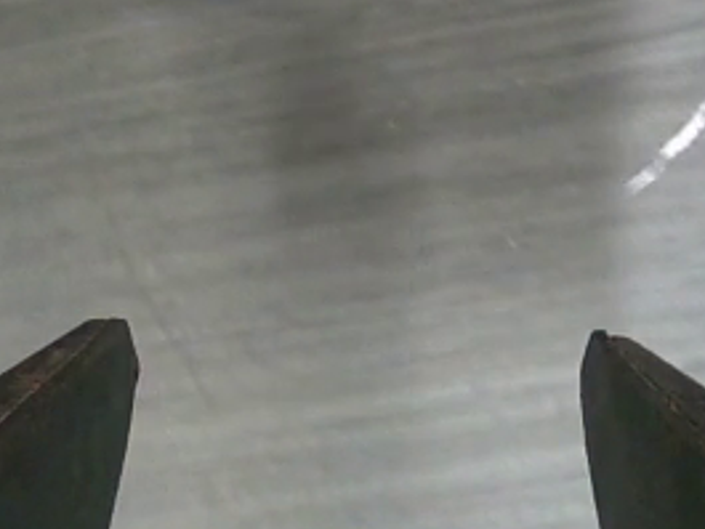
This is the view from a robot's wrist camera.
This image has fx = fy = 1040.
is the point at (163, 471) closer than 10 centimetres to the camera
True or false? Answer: false
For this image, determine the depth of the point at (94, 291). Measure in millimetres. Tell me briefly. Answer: In camera coordinates, the point at (94, 291) has a depth of 210 millimetres.
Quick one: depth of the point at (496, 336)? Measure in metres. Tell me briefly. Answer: Seen from the camera, the point at (496, 336) lies at a depth of 0.21 metres.
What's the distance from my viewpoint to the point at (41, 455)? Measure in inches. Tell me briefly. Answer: In camera coordinates, the point at (41, 455) has a depth of 4 inches.
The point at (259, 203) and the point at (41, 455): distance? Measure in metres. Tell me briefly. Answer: A string stretched from the point at (259, 203) to the point at (41, 455) would measure 0.10 metres.
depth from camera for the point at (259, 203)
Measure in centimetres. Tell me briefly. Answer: The point at (259, 203) sits 20 centimetres from the camera.
